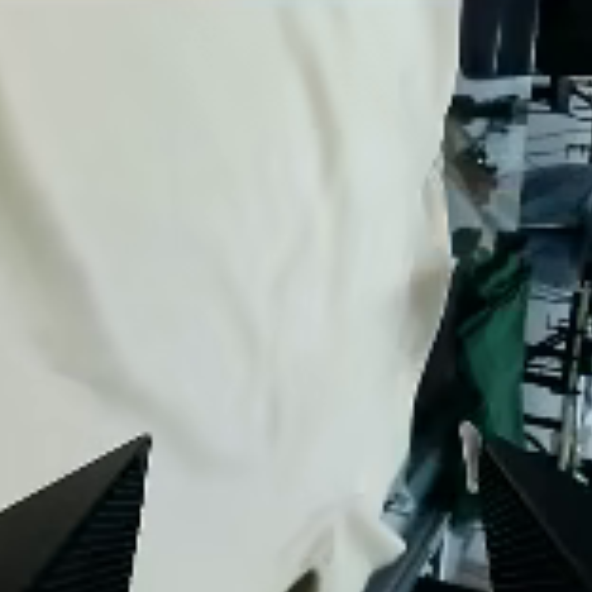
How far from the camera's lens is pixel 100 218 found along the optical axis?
1.070ft

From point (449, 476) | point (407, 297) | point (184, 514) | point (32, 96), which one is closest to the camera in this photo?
point (32, 96)

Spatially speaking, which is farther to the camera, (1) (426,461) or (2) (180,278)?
(1) (426,461)

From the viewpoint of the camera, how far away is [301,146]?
1.598 feet

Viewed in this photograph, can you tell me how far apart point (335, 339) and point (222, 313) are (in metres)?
0.175

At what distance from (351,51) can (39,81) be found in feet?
0.925

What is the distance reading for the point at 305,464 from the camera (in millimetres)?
570

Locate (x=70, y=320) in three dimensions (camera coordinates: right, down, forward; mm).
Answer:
(-78, 9, 318)

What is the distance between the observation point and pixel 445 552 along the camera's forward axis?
1.039 meters

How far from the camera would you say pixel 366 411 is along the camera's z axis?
68.5 centimetres

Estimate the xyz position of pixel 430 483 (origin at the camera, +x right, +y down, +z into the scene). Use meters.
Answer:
(0.144, 0.201, 0.969)

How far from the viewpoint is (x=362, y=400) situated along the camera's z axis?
666mm

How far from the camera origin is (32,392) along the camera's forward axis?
0.998 feet

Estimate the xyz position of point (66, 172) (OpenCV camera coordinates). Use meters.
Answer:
(-0.076, -0.041, 0.305)

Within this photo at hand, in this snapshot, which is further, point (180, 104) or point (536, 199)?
point (536, 199)

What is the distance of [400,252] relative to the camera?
69.9 centimetres

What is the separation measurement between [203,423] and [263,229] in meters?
0.102

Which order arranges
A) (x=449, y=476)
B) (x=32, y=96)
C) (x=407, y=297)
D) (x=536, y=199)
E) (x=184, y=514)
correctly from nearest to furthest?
(x=32, y=96) < (x=184, y=514) < (x=407, y=297) < (x=449, y=476) < (x=536, y=199)

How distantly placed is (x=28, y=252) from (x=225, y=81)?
14.2 centimetres

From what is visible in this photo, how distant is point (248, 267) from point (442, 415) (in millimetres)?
563

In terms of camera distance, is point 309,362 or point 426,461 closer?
point 309,362

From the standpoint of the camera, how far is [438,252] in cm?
80.6

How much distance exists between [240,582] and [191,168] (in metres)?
0.242
